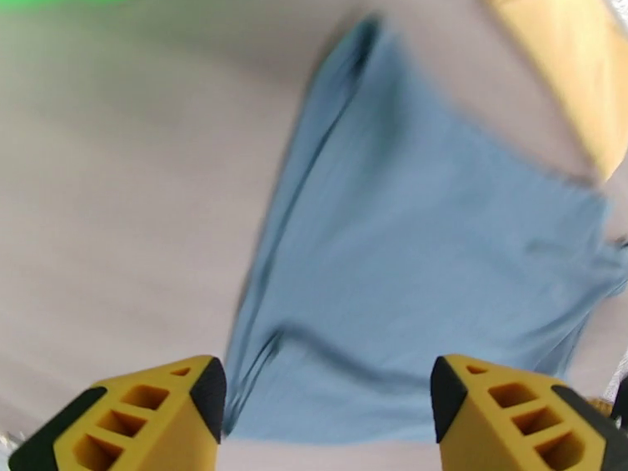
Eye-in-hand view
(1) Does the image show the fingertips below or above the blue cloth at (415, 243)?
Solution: below
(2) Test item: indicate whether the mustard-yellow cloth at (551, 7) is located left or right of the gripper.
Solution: right
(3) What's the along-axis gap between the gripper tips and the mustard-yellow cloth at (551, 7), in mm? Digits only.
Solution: 198
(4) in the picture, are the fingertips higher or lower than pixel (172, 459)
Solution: higher
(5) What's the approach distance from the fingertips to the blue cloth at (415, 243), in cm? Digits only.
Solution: 13.5
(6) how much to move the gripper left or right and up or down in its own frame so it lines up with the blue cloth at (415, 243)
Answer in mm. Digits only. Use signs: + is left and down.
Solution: -65, 39
